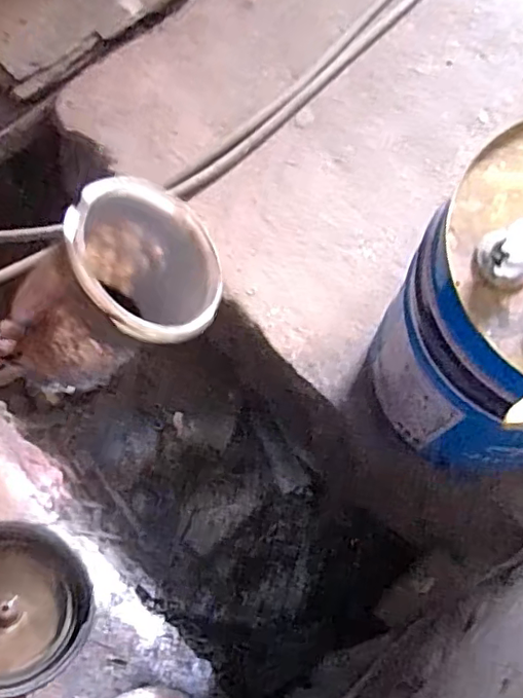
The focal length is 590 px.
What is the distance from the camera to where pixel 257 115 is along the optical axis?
3.133 feet

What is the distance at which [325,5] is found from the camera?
1.06 m

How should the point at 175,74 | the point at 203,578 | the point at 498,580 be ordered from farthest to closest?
the point at 175,74
the point at 203,578
the point at 498,580

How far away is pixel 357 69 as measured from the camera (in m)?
1.01

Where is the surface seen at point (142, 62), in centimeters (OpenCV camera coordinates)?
(-19.3, -45.2, 100.5)

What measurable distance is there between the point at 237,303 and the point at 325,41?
0.50m

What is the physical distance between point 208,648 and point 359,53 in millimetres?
974

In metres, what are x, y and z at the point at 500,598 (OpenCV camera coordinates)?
(0.283, 0.298, 0.678)

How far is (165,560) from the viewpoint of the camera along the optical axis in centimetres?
90.4

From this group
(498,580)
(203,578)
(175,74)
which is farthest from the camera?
(175,74)

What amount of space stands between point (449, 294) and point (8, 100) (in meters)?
0.80

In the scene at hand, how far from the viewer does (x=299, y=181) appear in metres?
0.93

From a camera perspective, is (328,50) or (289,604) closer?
(289,604)

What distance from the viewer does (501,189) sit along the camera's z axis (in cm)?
51.5

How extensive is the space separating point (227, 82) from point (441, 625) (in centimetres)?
85.1

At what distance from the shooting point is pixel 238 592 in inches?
35.36

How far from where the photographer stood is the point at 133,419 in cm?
98.7

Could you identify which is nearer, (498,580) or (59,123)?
(498,580)

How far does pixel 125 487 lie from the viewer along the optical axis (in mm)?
947

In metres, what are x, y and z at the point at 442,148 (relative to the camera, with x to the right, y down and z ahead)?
(0.272, -0.296, 0.944)

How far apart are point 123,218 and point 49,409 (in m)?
0.70

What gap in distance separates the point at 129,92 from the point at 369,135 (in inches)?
15.26
